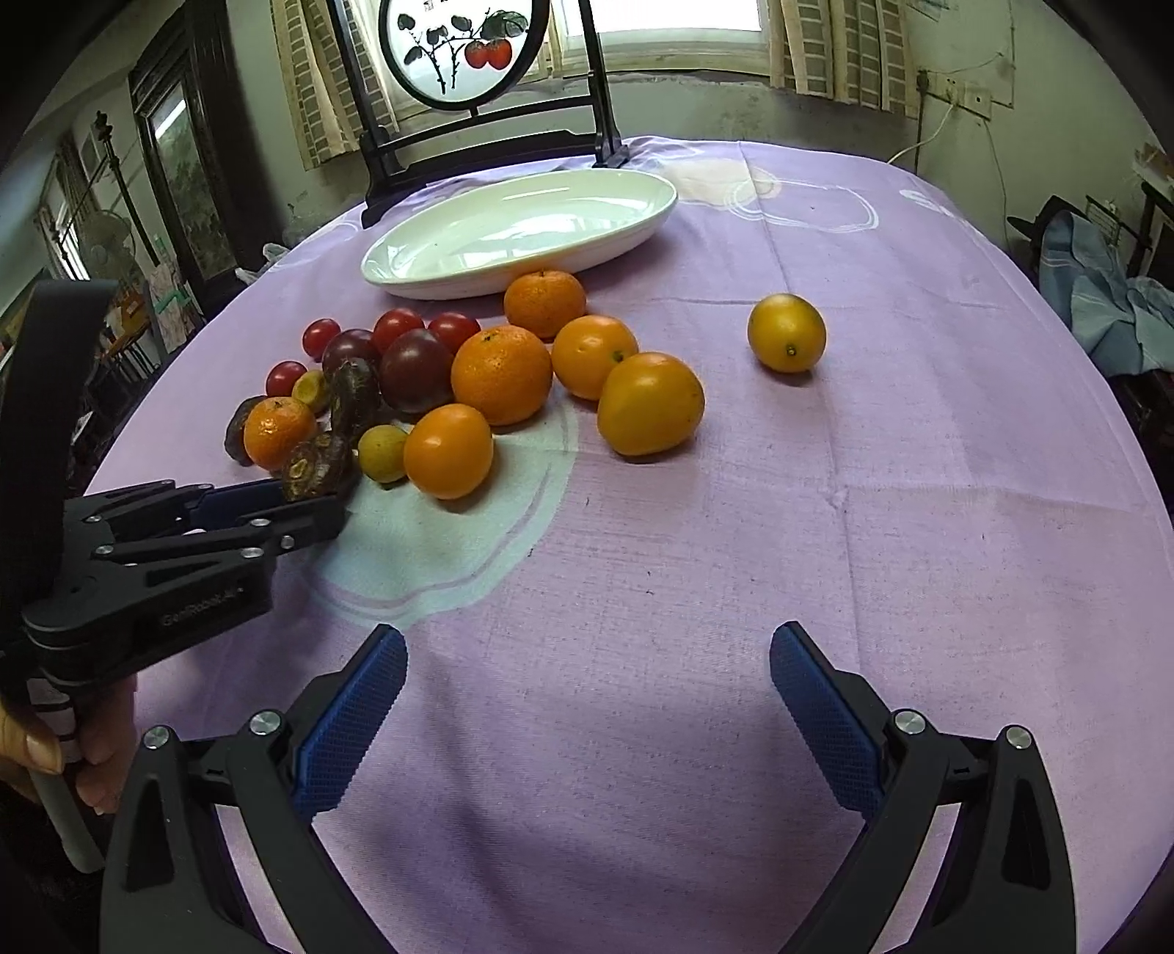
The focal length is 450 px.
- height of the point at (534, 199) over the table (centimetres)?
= 1.5
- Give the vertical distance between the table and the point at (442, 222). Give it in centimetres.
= 2.1
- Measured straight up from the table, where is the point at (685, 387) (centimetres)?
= 2.8
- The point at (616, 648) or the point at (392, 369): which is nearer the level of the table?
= point at (616, 648)
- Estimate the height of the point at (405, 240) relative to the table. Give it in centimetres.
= 2.4
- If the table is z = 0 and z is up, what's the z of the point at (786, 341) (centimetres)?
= 2.0
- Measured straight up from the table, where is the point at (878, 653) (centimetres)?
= 0.0
